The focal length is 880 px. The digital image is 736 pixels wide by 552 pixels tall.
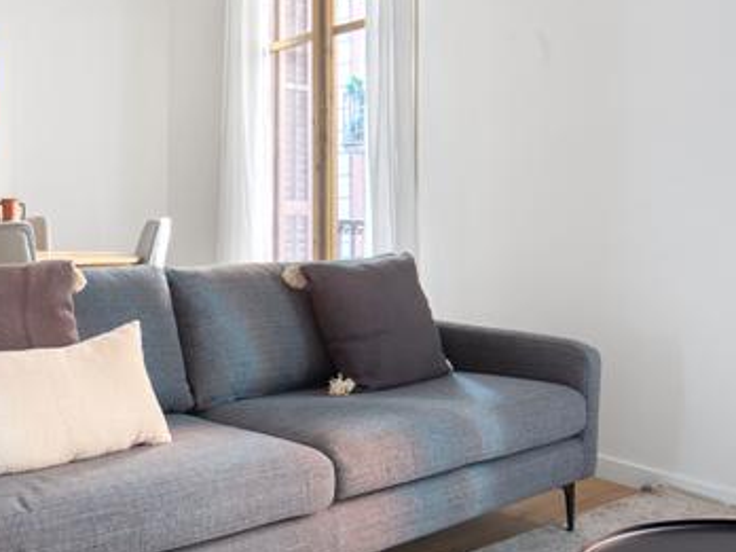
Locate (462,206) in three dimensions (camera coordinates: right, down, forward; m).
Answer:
(0.38, -0.30, 3.80)

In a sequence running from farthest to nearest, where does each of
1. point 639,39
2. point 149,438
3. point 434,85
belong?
point 434,85 > point 639,39 > point 149,438

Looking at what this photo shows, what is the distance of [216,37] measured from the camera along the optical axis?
5.11 m

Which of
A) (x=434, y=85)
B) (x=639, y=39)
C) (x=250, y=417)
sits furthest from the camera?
(x=434, y=85)

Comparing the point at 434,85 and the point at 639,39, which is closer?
the point at 639,39

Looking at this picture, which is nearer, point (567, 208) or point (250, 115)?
point (567, 208)

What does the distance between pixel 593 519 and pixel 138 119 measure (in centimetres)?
370

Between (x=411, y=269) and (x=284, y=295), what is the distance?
447 mm

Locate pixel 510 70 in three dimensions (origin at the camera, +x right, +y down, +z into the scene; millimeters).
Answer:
(553, -820, 3597)

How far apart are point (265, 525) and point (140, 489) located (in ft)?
1.14

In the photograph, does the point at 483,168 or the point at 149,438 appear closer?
the point at 149,438

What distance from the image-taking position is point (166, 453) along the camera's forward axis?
1.88 metres

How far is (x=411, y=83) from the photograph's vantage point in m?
3.88

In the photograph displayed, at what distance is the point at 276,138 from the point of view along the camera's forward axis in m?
4.82

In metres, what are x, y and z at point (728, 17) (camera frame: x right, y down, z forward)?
(1.14, -0.84, 3.02)

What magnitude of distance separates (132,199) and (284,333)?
3082mm

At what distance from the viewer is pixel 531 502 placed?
9.93 feet

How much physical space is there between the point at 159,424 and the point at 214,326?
1.84 feet

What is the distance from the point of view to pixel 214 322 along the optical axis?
252 centimetres

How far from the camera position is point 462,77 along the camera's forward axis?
12.3 feet

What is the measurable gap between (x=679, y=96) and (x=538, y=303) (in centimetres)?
92

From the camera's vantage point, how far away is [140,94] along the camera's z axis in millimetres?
5413

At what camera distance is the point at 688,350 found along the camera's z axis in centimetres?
320
